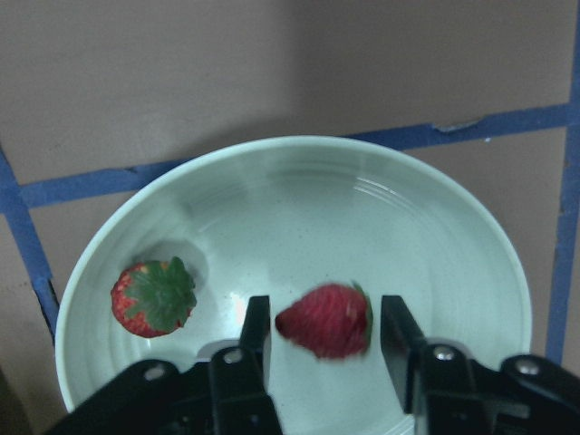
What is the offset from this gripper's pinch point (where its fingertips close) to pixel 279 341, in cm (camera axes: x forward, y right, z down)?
(3.5, -2.0, 1.9)

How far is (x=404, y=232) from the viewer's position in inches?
6.99

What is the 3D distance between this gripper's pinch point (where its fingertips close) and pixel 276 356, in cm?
5.0

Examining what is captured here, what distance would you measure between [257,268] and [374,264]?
51 millimetres

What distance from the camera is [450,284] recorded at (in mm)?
186

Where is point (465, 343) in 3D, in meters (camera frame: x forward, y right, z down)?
(0.195, 0.077, 0.059)

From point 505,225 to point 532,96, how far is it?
0.183 feet

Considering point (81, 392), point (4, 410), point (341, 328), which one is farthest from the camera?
point (4, 410)

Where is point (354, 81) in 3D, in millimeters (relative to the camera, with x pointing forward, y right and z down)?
(164, 22, -52)

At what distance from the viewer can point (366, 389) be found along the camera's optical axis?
20.6cm

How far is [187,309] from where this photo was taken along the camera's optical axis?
0.537ft

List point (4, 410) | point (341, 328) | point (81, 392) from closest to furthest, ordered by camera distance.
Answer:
point (341, 328) → point (81, 392) → point (4, 410)

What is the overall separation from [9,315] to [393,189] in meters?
0.17

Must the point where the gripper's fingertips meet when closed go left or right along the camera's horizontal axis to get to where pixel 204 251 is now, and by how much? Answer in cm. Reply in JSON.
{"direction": "left", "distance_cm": 5.0}

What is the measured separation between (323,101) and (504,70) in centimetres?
7.3

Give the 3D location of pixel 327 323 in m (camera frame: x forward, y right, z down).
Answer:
(0.147, 0.010, 0.037)

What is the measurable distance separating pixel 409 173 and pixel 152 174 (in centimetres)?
10.0

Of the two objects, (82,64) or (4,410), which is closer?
(82,64)

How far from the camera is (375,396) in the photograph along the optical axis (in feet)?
0.68

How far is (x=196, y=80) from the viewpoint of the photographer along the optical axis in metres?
0.16

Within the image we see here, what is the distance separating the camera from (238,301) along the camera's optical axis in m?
0.18

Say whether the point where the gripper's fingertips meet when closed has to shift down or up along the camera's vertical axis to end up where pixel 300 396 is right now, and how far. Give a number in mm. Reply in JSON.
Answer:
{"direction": "down", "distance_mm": 49}

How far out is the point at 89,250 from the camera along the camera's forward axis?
154 millimetres

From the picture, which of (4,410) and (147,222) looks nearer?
(147,222)

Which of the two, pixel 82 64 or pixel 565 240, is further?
pixel 565 240

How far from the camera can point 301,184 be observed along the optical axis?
0.542 ft

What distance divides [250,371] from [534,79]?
0.512 ft
